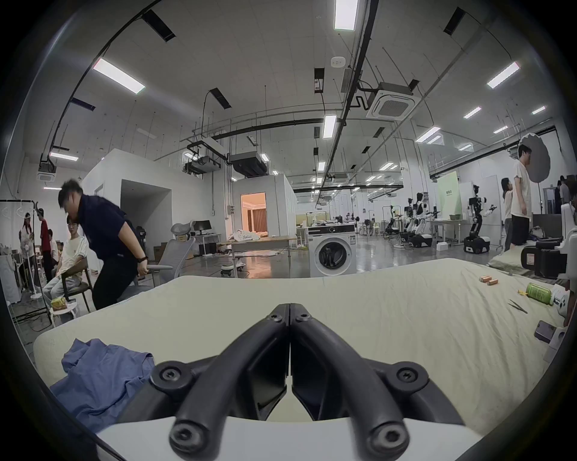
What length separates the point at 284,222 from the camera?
7.025 meters

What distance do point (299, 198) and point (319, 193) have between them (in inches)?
42.26

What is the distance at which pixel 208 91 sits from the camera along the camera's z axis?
3809mm

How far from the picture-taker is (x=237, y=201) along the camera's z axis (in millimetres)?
7249

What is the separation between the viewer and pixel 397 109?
102.43 inches

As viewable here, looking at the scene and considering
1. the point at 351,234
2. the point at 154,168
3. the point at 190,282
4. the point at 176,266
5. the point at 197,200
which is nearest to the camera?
the point at 190,282

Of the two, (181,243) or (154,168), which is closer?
(181,243)

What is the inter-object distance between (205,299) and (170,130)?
7933mm

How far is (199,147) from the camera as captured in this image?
17.109 ft

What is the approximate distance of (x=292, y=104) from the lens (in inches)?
197.58

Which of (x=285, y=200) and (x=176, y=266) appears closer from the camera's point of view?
(x=176, y=266)

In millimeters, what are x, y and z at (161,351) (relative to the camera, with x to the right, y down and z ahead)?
(-350, 332, 299)

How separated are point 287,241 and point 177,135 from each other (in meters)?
7.421

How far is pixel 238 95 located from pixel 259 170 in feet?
9.892

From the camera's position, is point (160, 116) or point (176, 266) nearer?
point (176, 266)

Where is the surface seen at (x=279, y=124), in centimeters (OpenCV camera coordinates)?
(-27.4, -297.8, 414.3)

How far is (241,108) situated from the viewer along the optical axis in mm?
5007

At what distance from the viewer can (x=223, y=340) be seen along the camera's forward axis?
0.404 meters

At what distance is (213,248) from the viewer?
19.434ft

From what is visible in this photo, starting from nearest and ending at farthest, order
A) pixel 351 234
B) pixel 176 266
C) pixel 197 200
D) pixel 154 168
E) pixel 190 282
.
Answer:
pixel 190 282
pixel 176 266
pixel 351 234
pixel 154 168
pixel 197 200

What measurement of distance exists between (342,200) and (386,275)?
7410mm

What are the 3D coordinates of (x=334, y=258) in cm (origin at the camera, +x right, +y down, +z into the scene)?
(66.7, 40.9, 240.7)

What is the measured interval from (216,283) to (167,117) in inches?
279.90
